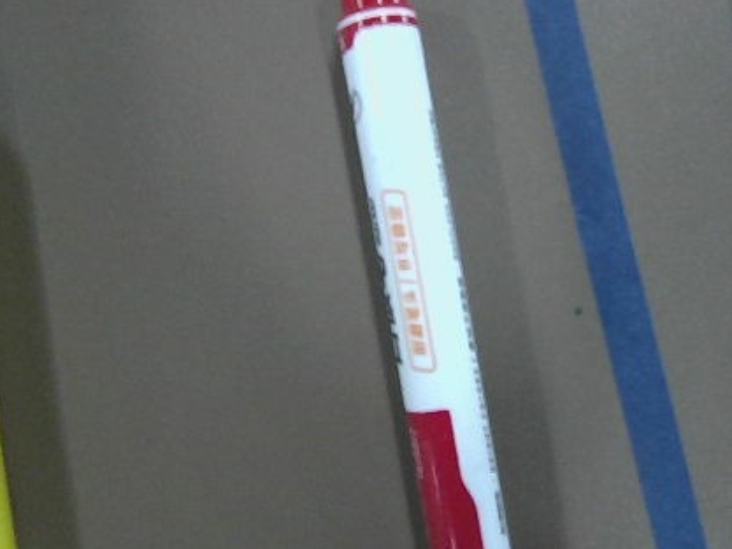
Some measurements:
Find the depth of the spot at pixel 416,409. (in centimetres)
Its depth is about 15.2 centimetres.
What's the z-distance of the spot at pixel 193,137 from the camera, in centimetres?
16.7 centimetres.
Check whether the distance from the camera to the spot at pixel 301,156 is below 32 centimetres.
Yes
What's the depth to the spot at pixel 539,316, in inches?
Close to 6.4 inches.
